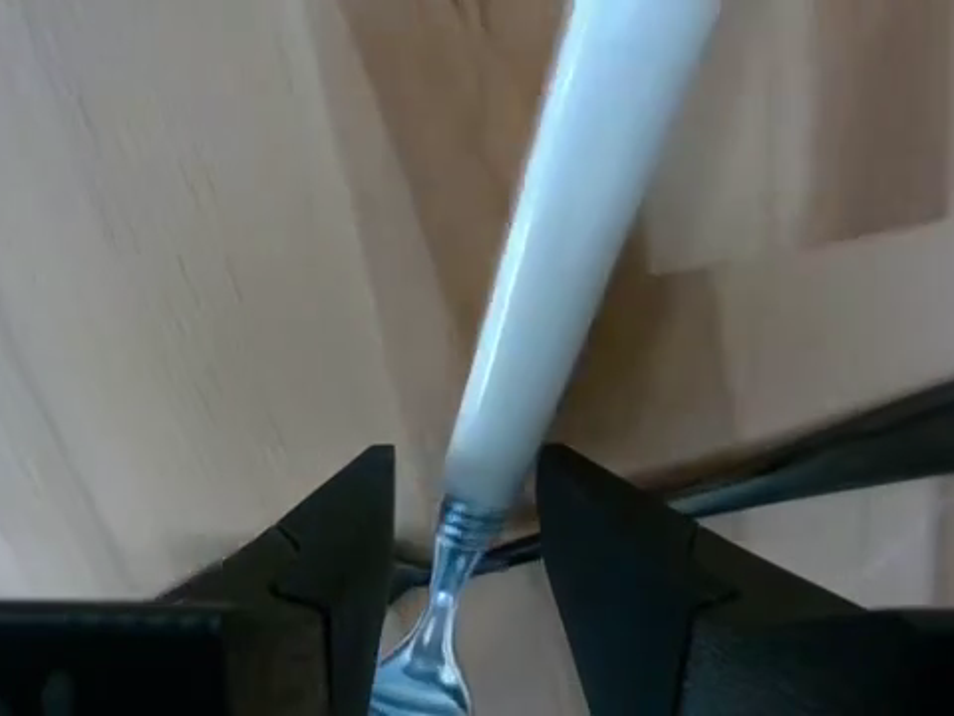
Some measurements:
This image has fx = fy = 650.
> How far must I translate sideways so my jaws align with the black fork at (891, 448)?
Close to 6.7 cm to the right.
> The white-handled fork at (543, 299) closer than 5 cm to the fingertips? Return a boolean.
True
